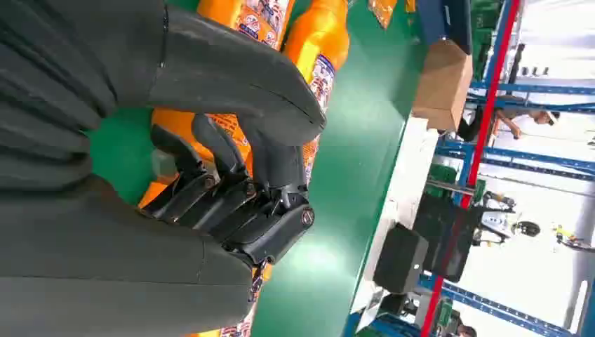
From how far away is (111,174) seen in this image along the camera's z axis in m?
0.280

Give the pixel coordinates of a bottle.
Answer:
[319, 49]
